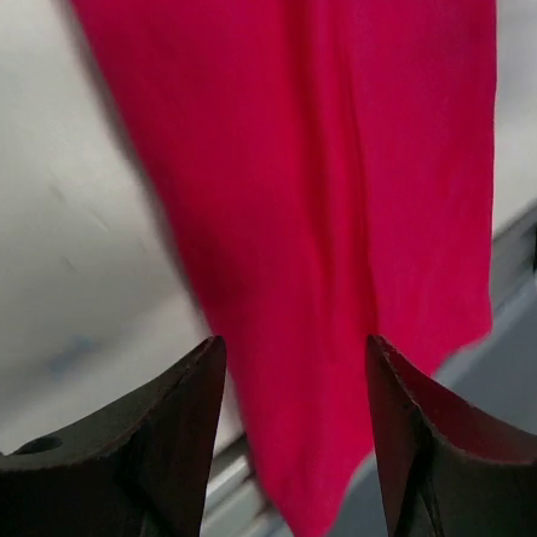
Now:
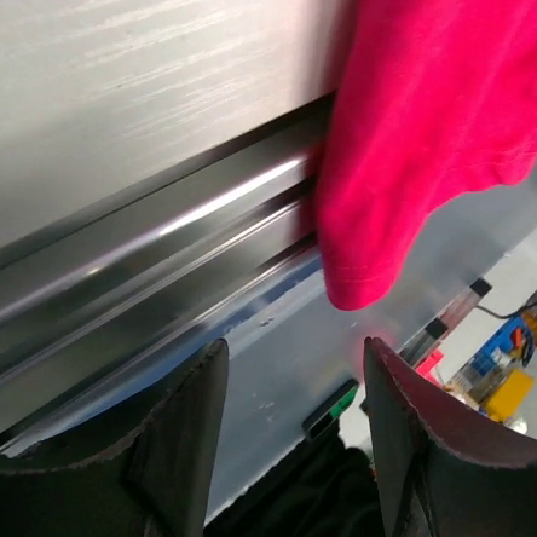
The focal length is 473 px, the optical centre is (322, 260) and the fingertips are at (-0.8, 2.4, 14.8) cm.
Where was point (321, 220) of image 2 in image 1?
[264, 490]
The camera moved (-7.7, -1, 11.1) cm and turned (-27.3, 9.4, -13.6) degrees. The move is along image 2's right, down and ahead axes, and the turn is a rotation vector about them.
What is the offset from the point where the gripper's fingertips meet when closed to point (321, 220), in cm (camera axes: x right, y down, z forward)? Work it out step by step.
Match in image 1: (264, 490)
Lens distortion: small
With the camera's turn undone = (264, 490) rotated by (27.3, -9.4, 13.6) degrees = (168, 227)
Disparity in x = 168 − 321 = -153 px
Pixels from centre = 168 − 322 = -154 px
Depth = (focal length × move right − pixels from centre × move ahead) ÷ disparity = (473 × (-7.7) − (-154) × 11.1) ÷ (-153) = (-3642.1 − (-1709.4)) ÷ (-153) = -1932.7 ÷ (-153) = 12.6 cm
Right of the camera = (x − centre x) × depth ÷ focal length = (321 − 322) × 12.6 ÷ 473 = 0.0 cm
Down from the camera = (y − centre y) × depth ÷ focal length = (220 − 260) × 12.6 ÷ 473 = -1.1 cm
Offset = (right, down, depth) − fingertips = (0.0, -1.1, 12.6) − (-0.8, 2.4, 14.8) = (0.8, -3.5, -2.2) cm
Between the fingers? no
